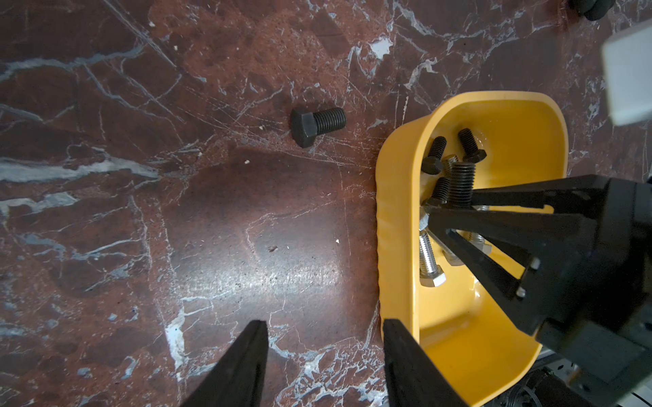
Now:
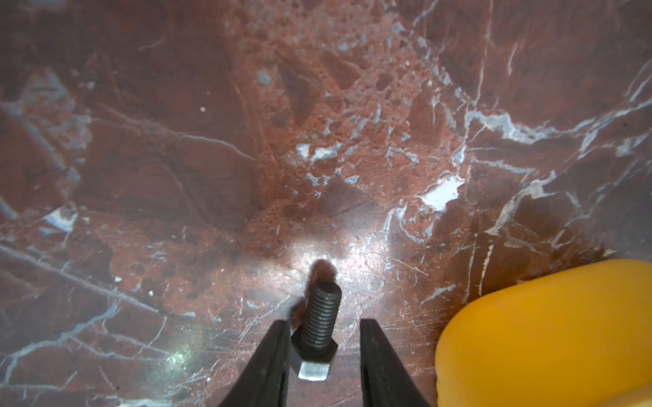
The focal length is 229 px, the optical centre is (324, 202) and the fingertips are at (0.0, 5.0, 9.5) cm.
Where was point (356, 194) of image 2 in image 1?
[333, 26]
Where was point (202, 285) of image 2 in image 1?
[219, 56]
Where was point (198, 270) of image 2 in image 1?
[219, 41]
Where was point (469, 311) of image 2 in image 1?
[398, 131]
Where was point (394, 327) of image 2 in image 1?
[349, 144]
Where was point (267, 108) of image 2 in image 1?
out of view
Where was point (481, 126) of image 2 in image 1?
[400, 13]
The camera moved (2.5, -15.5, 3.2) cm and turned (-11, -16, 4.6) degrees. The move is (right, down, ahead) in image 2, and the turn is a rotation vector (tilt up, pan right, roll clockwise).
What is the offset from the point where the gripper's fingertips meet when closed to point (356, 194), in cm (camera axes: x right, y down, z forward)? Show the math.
Match in image 1: (333, 26)
Lens distortion: small
With the camera's turn undone = (333, 26) rotated by (11, 16, -4.6) degrees = (388, -72)
Disparity in y = -72 − 194 = -266 px
Pixels from centre = -72 − 202 = -274 px
Depth = (focal length × move down − pixels from centre × move ahead) / disparity = (229 × (-15.5) − (-274) × 3.2) / (-266) = (-3549.5 − (-876.8)) / (-266) = -2672.7 / (-266) = 10.0 cm
Right of the camera = (x − centre x) × depth / focal length = (356 − 324) × 10.0 / 229 = 1.4 cm
Down from the camera = (y − centre y) × depth / focal length = (194 − 202) × 10.0 / 229 = -0.3 cm
Offset = (right, down, depth) − fingertips = (1.4, -0.3, 10.0) − (0.0, 5.0, 9.5) = (1.4, -5.3, 0.5) cm
If I closed now, would that point be between the fingertips? no
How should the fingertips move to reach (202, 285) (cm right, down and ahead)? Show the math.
Match in image 1: (219, 56)
Lens distortion: small
With the camera's turn undone = (219, 56) rotated by (11, 16, -4.6) degrees = (267, 11)
Disparity in y = 11 − 285 = -274 px
Pixels from centre = 11 − 202 = -191 px
Depth = (focal length × move down − pixels from centre × move ahead) / disparity = (229 × (-15.5) − (-191) × 3.2) / (-274) = (-3549.5 − (-611.2)) / (-274) = -2938.3 / (-274) = 10.7 cm
Right of the camera ≈ -5.7 cm
Down from the camera ≈ 3.6 cm
Offset = (right, down, depth) − fingertips = (-5.7, 3.6, 10.7) − (0.0, 5.0, 9.5) = (-5.7, -1.4, 1.2) cm
If I closed now, would that point be between the fingertips? no
